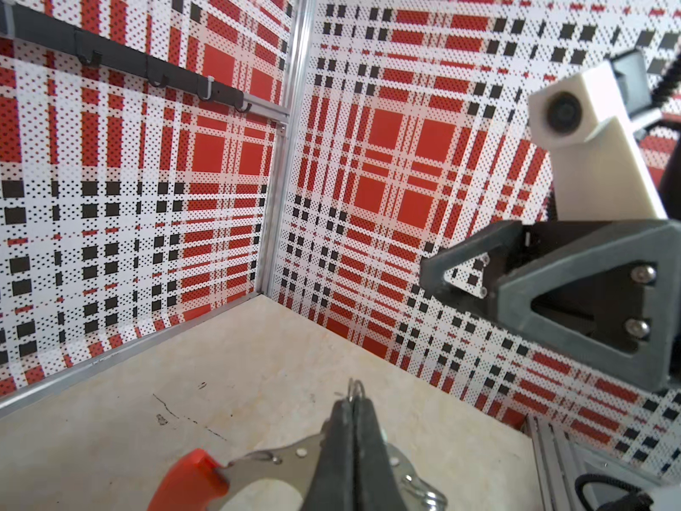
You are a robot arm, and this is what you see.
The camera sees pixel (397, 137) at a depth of 63.0 centimetres.
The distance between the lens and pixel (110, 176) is 46.7 centimetres.
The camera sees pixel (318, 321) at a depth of 83.4 centimetres.
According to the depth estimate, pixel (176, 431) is 42.9 centimetres from the camera.
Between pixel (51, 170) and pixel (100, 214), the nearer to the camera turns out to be pixel (51, 170).
